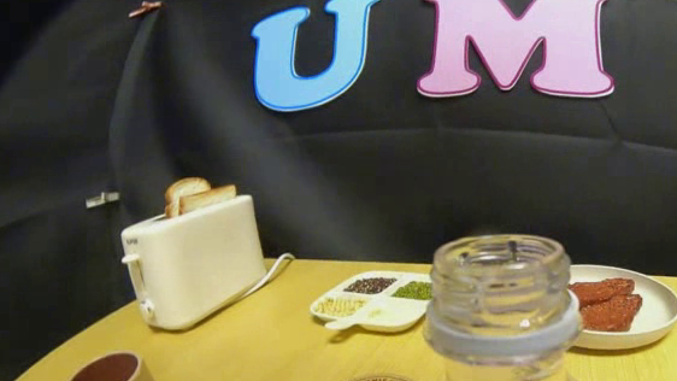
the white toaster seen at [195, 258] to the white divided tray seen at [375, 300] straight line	276 mm.
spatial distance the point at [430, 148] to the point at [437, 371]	508 mm.
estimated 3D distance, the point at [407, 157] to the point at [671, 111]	502 mm.
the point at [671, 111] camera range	520 mm.
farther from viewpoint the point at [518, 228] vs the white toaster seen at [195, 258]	The point at [518, 228].
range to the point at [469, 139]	693 mm.
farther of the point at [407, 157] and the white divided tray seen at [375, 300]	The point at [407, 157].
